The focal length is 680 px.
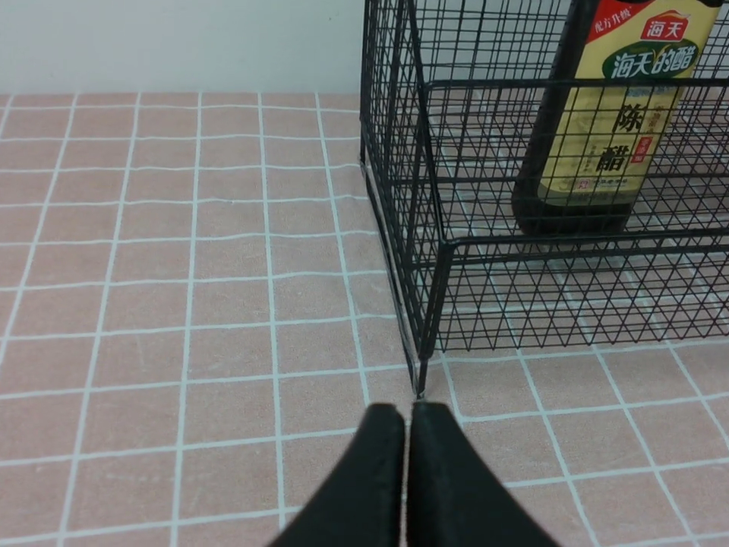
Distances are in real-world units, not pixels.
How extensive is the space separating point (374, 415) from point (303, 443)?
25.4cm

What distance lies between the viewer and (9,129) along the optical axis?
0.53m

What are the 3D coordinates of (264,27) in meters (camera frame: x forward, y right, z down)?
(0.555, -0.079, -0.196)

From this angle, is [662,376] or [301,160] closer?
[662,376]

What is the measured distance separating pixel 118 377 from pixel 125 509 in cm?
7.8

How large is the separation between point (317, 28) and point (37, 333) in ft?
1.05

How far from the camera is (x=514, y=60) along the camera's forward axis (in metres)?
0.59

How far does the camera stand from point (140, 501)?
324mm

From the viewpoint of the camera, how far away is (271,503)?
0.33 m

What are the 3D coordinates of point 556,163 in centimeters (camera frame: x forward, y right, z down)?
(36.5, 10.3, -5.9)

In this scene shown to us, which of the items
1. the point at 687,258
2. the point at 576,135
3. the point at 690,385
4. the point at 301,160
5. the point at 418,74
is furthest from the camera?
the point at 301,160

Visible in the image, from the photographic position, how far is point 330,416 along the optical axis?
1.192 feet

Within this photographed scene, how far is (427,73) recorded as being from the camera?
1.916ft

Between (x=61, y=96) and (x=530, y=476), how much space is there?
18.41 inches

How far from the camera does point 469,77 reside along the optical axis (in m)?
0.58

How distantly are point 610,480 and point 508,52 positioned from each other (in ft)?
1.21

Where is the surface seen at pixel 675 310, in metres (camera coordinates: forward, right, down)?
(0.425, 0.196, 0.023)

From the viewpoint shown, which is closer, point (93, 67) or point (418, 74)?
point (418, 74)

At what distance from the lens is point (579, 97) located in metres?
0.34

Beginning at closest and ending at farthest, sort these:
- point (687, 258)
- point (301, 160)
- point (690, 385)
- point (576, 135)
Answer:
point (576, 135), point (690, 385), point (687, 258), point (301, 160)

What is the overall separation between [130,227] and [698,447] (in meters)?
0.37

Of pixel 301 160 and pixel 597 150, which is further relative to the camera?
pixel 301 160

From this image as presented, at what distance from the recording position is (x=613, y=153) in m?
0.36
